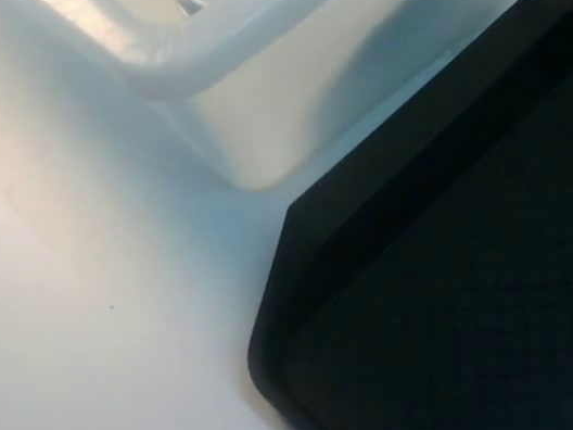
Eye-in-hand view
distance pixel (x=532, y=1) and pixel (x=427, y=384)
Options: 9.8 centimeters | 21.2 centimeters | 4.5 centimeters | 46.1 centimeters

21.2 centimeters

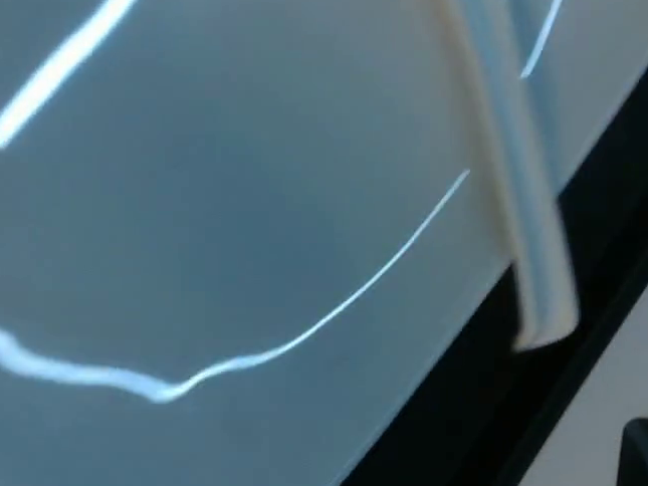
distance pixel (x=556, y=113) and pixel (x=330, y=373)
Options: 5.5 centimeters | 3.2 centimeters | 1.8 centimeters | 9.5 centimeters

9.5 centimeters

